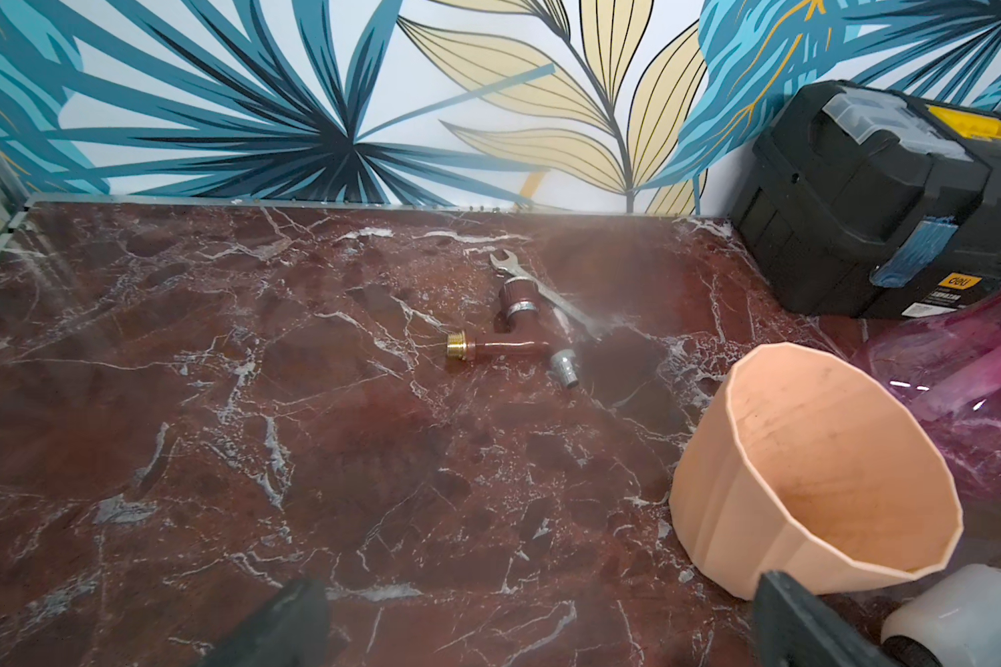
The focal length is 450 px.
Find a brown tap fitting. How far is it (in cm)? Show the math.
Location: (527, 340)
Edges: (513, 354), (532, 280)
Size in pixels = √((532 − 513)² + (354 − 280)²) = 76 px
Physical size ≈ 6.9 cm
Depth = focal length × physical size ÷ size in pixels = 450 × 6.9 ÷ 76 = 40.9 cm
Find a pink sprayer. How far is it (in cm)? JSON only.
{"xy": [995, 370], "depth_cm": 34.0}
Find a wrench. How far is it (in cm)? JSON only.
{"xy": [585, 320], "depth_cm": 45.2}
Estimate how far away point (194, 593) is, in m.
0.257
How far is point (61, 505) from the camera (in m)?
0.270
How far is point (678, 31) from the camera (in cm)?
47.4
